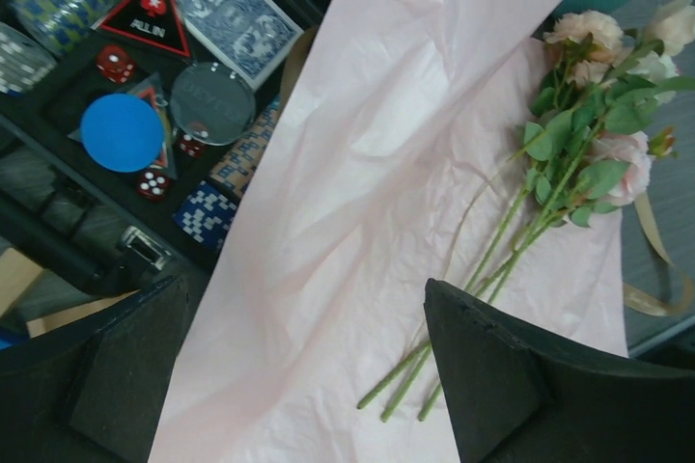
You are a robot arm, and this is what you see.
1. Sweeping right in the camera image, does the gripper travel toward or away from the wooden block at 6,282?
away from
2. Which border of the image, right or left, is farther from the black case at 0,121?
right
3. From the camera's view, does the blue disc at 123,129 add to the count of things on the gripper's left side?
yes
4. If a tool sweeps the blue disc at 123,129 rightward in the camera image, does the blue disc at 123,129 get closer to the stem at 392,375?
yes
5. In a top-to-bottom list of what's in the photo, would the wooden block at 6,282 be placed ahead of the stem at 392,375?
yes
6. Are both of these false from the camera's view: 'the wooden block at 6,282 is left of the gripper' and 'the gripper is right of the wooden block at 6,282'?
no
